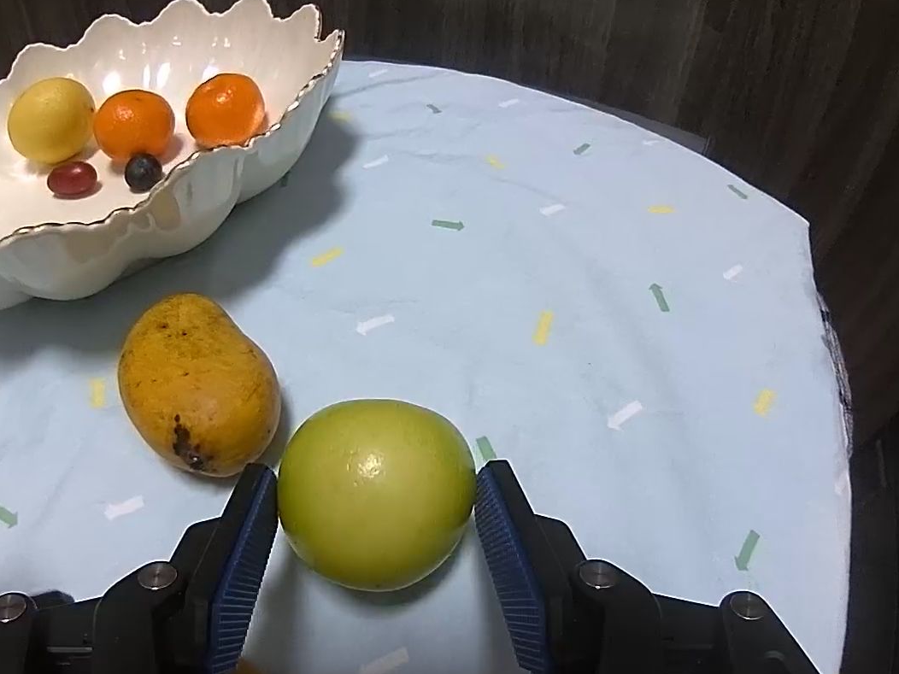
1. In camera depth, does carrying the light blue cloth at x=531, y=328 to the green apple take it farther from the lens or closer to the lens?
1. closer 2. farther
1
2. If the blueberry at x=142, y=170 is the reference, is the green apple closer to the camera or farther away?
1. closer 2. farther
1
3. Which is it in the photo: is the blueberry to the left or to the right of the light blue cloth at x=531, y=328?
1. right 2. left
2
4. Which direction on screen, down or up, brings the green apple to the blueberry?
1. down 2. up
2
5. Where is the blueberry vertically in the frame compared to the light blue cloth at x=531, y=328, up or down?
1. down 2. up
2
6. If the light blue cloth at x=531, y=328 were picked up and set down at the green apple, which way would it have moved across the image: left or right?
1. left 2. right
1
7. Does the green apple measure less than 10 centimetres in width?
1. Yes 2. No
1
